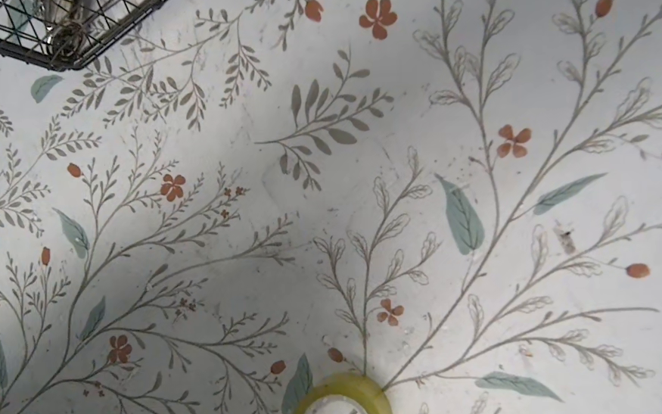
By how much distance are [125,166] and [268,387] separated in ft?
0.442

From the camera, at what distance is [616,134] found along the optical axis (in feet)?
0.686

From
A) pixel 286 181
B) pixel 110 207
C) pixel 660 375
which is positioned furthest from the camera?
pixel 110 207

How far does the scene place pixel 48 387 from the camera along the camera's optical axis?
11.47 inches

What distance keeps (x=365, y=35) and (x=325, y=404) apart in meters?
0.159

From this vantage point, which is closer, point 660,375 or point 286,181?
point 660,375

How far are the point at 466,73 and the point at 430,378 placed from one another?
12.7 centimetres

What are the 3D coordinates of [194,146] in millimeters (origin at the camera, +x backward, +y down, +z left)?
(-266, -28, 71)

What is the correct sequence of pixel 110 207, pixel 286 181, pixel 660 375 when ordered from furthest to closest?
pixel 110 207
pixel 286 181
pixel 660 375

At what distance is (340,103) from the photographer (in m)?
0.244

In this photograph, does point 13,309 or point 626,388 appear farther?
point 13,309

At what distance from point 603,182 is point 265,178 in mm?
150

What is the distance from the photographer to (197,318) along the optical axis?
26.3 centimetres

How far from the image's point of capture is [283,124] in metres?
0.252

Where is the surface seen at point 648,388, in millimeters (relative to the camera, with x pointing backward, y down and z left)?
(-201, 69, -129)

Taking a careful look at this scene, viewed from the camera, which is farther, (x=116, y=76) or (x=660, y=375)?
(x=116, y=76)

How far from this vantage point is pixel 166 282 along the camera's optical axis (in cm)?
26.9

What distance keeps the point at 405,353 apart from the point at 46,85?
0.242 meters

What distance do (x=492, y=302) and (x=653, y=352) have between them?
0.065 meters

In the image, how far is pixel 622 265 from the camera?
206 millimetres

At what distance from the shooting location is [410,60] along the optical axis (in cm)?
23.5

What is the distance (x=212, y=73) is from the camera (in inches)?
10.40

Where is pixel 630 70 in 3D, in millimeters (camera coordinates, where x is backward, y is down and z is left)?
(-209, -50, -119)
